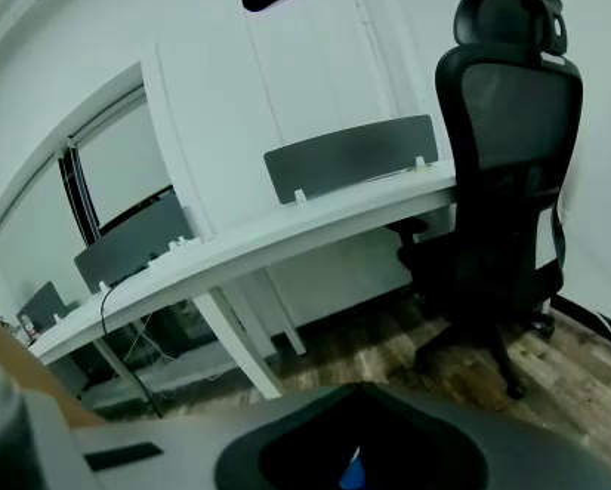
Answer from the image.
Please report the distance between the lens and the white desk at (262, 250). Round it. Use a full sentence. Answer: Along the camera's viewing axis, the white desk at (262, 250) is 50 cm out.
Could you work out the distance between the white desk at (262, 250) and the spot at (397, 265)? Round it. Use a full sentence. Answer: The Euclidean distance from the white desk at (262, 250) to the spot at (397, 265) measures 100 cm.
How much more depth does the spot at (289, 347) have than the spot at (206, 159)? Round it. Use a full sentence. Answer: Behind the spot at (206, 159), at a greater camera distance, sits the spot at (289, 347), by 25 cm.
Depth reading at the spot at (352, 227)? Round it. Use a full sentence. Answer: Relative to the camera, the spot at (352, 227) sits at a depth of 50 cm.
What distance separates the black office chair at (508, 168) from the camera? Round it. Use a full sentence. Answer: Looking through the camera, the black office chair at (508, 168) is about 40 cm away.
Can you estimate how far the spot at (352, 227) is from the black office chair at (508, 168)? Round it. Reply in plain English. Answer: Straight-line distance, the black office chair at (508, 168) to the spot at (352, 227): 41 cm.
